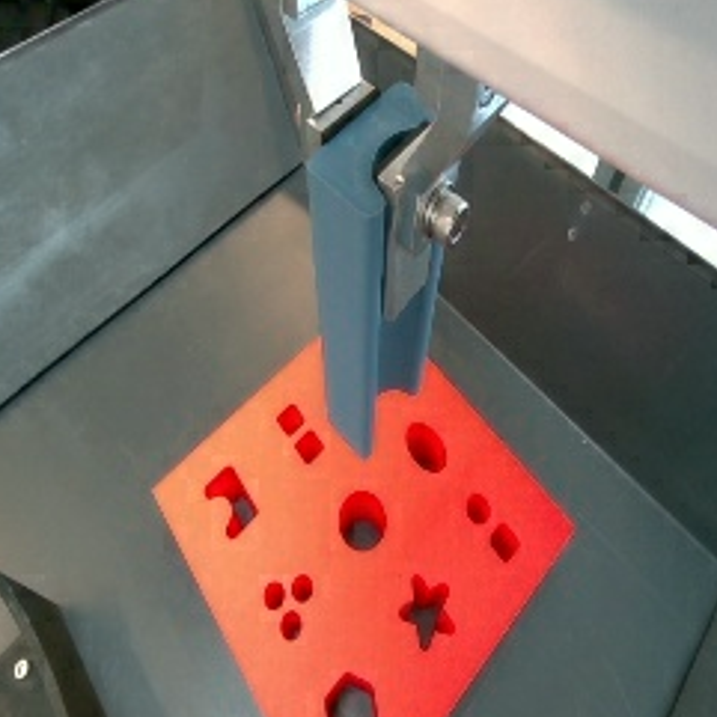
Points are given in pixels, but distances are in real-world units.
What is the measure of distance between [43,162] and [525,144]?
0.440 m

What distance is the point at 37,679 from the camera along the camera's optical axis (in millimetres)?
341

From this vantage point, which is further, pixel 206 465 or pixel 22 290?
pixel 22 290

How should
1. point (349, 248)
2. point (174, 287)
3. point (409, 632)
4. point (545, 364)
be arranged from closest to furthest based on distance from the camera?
point (349, 248), point (409, 632), point (545, 364), point (174, 287)

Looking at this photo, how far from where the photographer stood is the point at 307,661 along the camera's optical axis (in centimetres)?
30.7

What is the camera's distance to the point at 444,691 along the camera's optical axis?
0.301m

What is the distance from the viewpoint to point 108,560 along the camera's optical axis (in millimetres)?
383

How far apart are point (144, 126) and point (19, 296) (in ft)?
0.594

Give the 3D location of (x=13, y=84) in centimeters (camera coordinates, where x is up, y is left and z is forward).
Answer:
(19.0, 31.9, 41.6)

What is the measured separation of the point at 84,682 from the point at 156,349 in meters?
0.234

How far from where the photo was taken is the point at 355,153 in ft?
0.393

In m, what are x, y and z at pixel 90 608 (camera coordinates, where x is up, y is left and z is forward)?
(-0.152, 0.217, 0.367)

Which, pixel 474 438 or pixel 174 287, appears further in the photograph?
pixel 174 287

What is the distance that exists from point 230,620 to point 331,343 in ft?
0.749

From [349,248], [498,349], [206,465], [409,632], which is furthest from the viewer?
[498,349]

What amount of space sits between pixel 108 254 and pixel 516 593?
0.454 metres

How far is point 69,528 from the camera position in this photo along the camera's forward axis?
0.393 m

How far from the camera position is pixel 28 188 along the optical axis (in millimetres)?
435

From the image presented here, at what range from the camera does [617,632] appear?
1.192ft

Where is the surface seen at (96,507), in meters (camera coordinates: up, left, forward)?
(-0.099, 0.232, 0.402)

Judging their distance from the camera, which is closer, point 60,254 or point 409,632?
point 409,632

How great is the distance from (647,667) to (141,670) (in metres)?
0.384

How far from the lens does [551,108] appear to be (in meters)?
0.071
